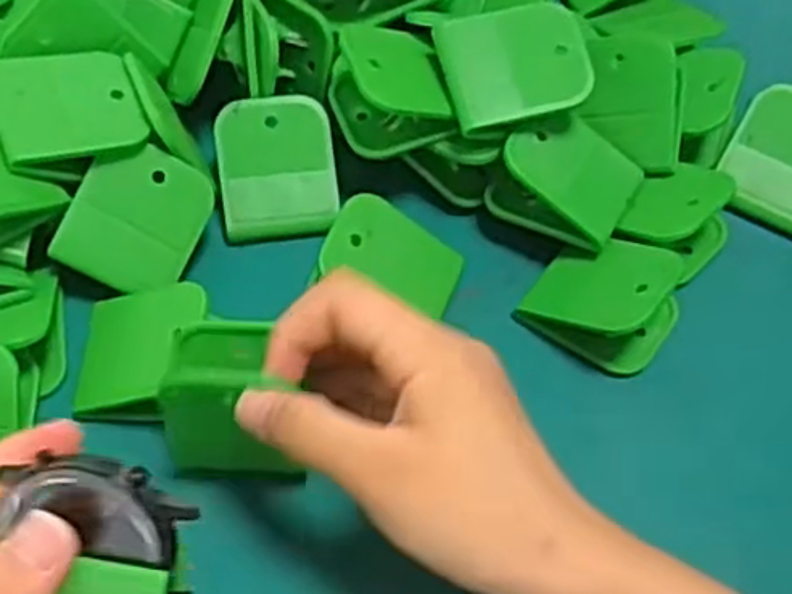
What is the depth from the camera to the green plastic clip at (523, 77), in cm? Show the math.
Opposite edges: (444, 83), (587, 44)
Actual size parallel to the image plane ≈ 5.8 cm
Size in pixels = sqrt((587 - 444)^2 + (83 - 44)^2) = 148 px
Focal length ≈ 990 px
Distance = focal length * actual size / size in pixels = 990 * 5.8 / 148 = 38.8 cm
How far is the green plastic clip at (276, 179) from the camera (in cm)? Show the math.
Opposite edges: (276, 96), (276, 239)
Actual size parallel to the image plane ≈ 5.9 cm
Size in pixels = 239 - 96 = 143 px
Distance = focal length * actual size / size in pixels = 990 * 5.9 / 143 = 40.8 cm
